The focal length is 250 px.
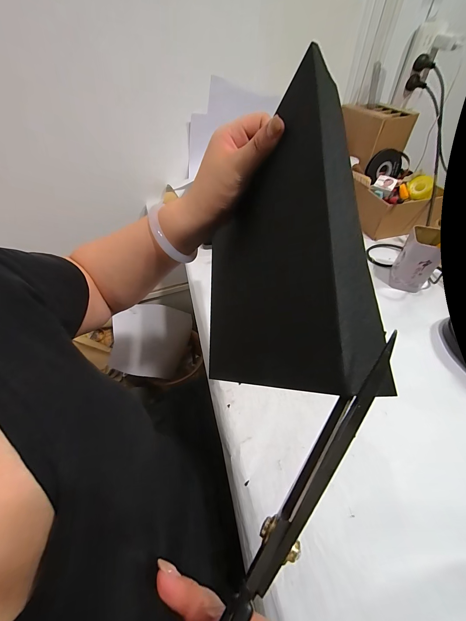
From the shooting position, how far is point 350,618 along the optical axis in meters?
0.251

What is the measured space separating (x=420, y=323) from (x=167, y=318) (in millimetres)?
813

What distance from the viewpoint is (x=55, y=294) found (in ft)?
0.858

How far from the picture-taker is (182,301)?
110.6cm

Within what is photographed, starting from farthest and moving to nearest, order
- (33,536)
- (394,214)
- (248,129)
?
(394,214) → (248,129) → (33,536)

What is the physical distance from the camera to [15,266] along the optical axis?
0.233 metres

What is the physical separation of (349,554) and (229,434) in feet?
0.618

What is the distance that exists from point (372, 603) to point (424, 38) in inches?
45.89

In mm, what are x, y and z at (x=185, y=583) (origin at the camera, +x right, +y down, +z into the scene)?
(-30, 172, 158)

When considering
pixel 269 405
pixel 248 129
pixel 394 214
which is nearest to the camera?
pixel 248 129

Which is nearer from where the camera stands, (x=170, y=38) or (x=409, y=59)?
(x=170, y=38)

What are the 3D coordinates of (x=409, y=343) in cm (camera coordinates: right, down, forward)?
(33.3, 6.3, 47.1)

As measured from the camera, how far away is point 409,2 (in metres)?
0.618

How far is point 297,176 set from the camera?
250 millimetres

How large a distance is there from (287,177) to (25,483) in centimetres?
32.2

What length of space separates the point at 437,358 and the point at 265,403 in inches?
12.77

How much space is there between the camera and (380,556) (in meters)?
0.280

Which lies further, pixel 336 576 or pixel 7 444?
pixel 336 576

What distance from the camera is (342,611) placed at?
255 mm

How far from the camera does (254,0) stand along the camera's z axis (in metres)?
0.396

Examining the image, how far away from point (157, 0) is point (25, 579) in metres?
0.644

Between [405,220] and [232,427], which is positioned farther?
[405,220]

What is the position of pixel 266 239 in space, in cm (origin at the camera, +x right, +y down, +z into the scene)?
(4.4, -9.2, 32.4)
